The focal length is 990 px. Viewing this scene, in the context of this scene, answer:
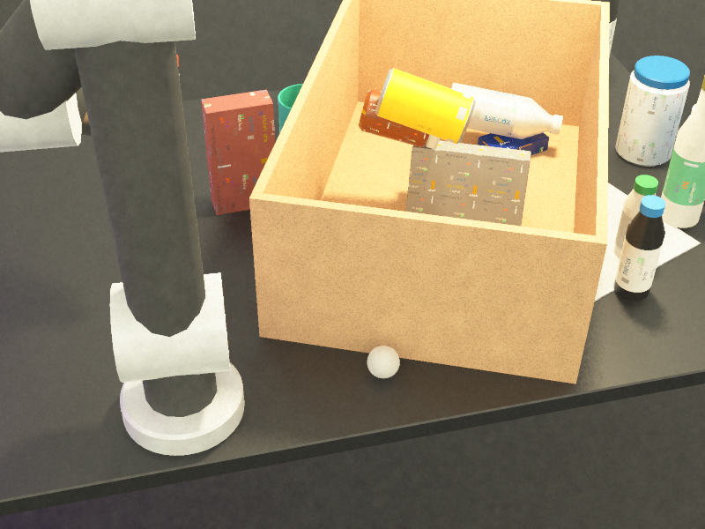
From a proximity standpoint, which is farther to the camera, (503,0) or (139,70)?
(503,0)

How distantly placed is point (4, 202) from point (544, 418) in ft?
3.596

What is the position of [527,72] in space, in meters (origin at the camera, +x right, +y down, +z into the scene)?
(0.284, -0.311, 1.606)

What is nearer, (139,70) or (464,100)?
(139,70)

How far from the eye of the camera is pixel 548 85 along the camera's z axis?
5.292ft

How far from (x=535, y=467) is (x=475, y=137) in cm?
65.7

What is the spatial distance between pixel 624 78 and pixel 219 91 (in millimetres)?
1450

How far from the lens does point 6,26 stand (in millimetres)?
854

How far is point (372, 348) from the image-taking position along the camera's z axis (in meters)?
1.241

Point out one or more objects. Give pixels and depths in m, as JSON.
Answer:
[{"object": "ball", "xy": [383, 361], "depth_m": 1.188}, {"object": "bottle", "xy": [641, 250], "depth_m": 1.268}, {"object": "box", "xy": [237, 145], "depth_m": 1.395}, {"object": "can", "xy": [425, 106], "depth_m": 1.292}]

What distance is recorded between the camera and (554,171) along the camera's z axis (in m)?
1.549

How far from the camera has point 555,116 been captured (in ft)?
5.063

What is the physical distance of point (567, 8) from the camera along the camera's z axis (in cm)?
152.3

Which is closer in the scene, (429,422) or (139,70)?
(139,70)

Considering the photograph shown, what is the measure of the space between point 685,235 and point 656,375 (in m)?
0.293

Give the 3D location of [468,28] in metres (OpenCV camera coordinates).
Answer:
(0.185, -0.376, 1.577)

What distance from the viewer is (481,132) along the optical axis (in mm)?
1633

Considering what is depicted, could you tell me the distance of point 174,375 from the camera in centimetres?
106.6
